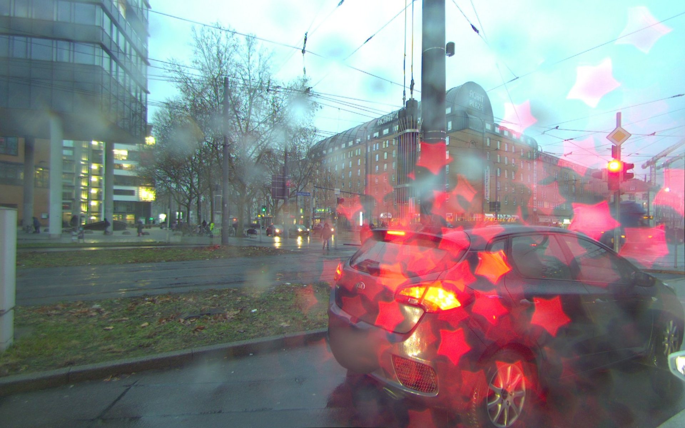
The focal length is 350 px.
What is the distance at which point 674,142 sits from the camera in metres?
9.29

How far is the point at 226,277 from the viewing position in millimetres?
9667

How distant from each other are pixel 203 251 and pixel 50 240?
14773 millimetres

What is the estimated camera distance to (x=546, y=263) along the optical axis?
304 centimetres

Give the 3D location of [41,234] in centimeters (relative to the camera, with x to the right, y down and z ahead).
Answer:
(-2434, 137, 2817)

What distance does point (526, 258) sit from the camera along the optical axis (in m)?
3.06

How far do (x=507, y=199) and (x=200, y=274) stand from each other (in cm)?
7836

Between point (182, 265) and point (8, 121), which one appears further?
point (8, 121)

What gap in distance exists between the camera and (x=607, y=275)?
3.53 metres

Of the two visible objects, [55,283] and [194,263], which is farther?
[194,263]

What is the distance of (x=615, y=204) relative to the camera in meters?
26.1

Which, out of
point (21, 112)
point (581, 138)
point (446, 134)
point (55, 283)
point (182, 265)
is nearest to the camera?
point (446, 134)

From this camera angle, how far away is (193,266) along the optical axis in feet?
39.1

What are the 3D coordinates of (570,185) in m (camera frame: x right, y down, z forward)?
(6.90, -0.92, 10.75)

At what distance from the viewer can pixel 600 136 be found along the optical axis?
10.2 m

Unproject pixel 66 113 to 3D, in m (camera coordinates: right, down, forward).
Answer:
(-23.50, -8.33, 29.67)

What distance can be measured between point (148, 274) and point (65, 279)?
6.03 ft

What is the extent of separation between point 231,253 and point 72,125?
2853cm

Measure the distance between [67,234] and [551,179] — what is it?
34.9 m

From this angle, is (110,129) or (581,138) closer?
(581,138)

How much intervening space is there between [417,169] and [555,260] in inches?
133

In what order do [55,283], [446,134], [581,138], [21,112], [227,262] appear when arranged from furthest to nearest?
[21,112] → [227,262] → [581,138] → [55,283] → [446,134]

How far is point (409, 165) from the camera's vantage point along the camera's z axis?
19.8 feet
